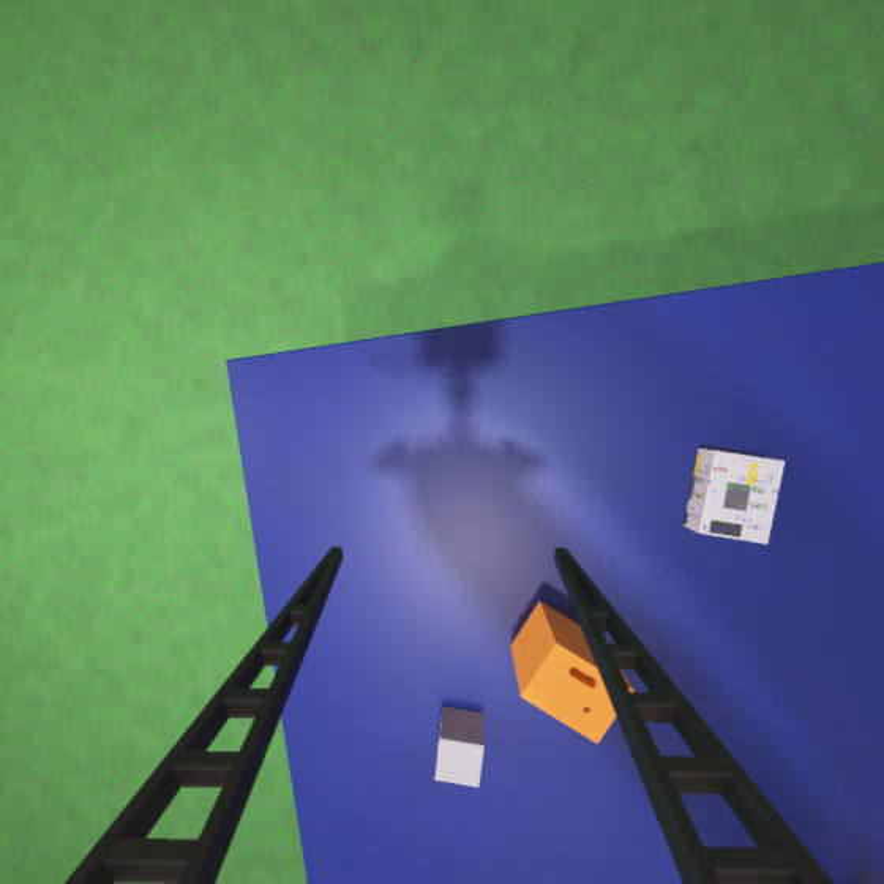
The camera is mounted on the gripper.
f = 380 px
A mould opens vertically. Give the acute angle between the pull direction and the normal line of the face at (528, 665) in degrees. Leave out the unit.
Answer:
90
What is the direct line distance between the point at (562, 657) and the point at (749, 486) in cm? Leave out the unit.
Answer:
19
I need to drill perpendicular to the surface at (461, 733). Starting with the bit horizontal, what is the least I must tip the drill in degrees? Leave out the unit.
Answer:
1
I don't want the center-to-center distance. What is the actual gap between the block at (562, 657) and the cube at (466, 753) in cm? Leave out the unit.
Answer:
6
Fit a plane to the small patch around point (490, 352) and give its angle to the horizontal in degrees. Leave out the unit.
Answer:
0
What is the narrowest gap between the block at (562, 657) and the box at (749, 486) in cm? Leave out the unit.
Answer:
12
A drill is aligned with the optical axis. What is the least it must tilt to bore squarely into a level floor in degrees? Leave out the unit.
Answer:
5
